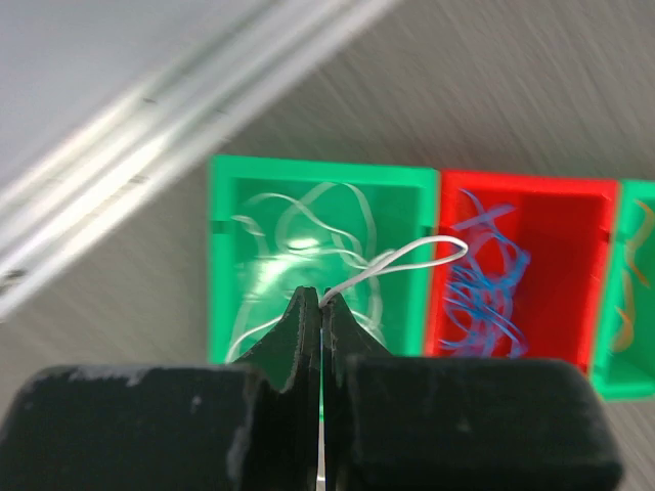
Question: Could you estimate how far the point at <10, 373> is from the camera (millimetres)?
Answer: 267 mm

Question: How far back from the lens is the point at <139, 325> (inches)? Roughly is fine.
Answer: 11 in

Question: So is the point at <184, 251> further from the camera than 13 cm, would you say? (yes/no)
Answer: yes

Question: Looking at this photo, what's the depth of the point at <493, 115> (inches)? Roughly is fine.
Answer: 12 in

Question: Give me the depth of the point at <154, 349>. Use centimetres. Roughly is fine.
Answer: 28 cm

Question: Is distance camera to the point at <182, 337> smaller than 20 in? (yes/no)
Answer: yes

